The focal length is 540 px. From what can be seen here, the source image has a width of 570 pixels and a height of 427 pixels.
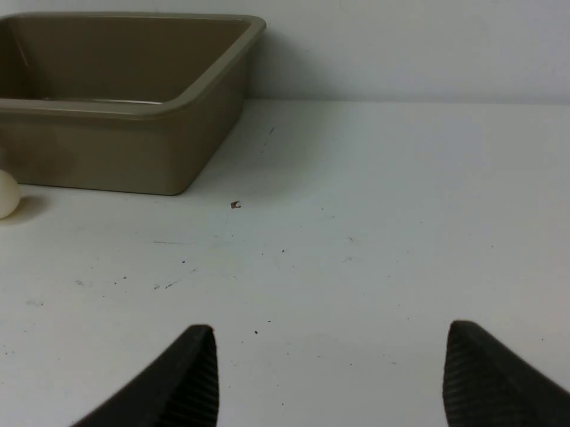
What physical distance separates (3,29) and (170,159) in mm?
319

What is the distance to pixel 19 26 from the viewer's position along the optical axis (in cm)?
60.3

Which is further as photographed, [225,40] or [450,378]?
[225,40]

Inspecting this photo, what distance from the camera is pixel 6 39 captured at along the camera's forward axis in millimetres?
602

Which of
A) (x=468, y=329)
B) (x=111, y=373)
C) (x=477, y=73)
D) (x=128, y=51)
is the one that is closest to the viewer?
(x=468, y=329)

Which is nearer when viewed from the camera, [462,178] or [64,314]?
[64,314]

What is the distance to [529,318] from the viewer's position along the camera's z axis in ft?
1.02

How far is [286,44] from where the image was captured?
574 millimetres

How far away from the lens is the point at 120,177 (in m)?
0.45

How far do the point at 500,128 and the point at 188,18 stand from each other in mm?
326

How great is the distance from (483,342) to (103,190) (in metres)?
0.42

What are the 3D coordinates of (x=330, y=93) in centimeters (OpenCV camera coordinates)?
(5.0, -13.3, 59.6)

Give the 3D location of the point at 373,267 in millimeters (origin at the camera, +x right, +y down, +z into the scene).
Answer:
(60, 36, 360)

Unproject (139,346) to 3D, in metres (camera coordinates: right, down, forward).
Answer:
(-0.086, 0.078, 0.322)

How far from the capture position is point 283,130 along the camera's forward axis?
540 mm

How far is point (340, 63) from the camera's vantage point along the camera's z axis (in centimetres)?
57.3

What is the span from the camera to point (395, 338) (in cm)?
30.7

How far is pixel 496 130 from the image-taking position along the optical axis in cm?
50.2

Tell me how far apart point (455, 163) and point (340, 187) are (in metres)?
0.10

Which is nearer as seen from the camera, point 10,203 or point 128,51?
point 10,203

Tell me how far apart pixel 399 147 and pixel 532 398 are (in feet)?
1.40

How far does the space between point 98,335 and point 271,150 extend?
0.24m

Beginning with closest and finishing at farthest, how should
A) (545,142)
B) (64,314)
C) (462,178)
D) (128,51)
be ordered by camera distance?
(64,314)
(462,178)
(545,142)
(128,51)
